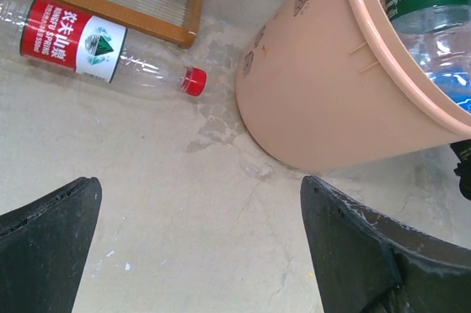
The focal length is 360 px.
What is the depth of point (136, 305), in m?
0.35
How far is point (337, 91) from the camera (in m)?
0.32
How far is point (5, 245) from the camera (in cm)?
8.1
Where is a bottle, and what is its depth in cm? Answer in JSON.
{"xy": [55, 34], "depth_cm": 34.3}
